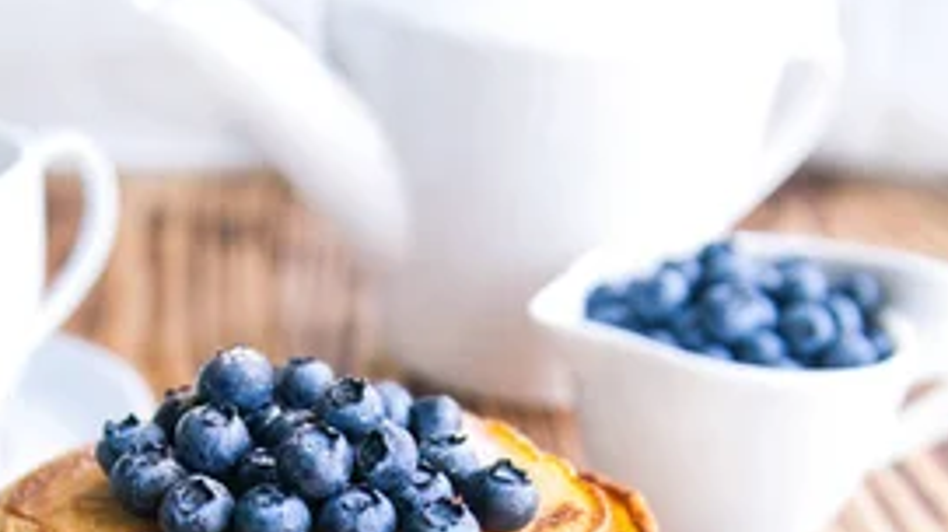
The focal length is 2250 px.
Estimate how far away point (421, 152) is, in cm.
59.2
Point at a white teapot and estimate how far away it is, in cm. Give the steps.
Location: (529, 106)
Opposite edges: (271, 155), (837, 43)
Size in the image = √((837 − 271)² + (155 − 43)²) = 577 px
Physical size ≈ 15.0 cm
Depth = focal length × physical size / size in the image = 2250 × 15.0 / 577 = 58.5 cm
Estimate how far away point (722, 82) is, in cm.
56.9
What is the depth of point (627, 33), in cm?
56.0
